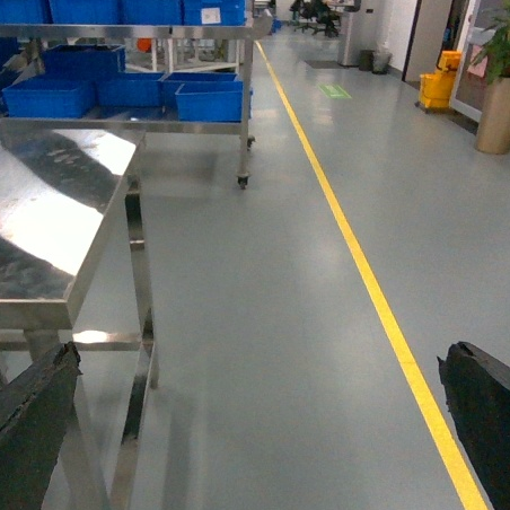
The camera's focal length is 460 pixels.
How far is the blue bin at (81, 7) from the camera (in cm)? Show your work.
Actual span ≈ 34.9 cm
Opposite edges: (51, 7), (119, 7)
Span in the image = 119 − 51 = 68 px
Distance = focal length × actual span ÷ span in the image = 460 × 34.9 ÷ 68 = 236.1 cm
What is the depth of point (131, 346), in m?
1.289
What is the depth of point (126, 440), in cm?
100.3
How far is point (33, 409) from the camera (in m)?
0.078
